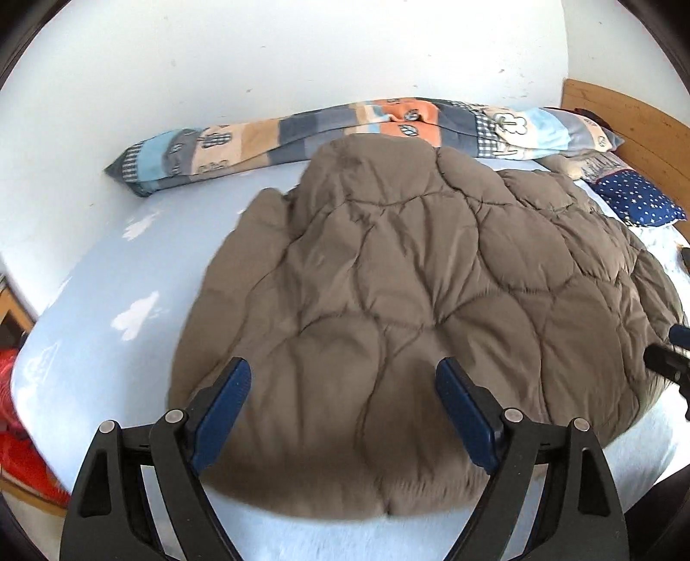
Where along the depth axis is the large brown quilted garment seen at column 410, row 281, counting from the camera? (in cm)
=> 15.1 cm
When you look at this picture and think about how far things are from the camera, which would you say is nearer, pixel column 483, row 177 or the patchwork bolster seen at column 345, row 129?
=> Pixel column 483, row 177
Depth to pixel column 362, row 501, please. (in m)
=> 0.087 m
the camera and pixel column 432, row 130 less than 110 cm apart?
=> Yes
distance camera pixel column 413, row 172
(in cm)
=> 18.8 cm
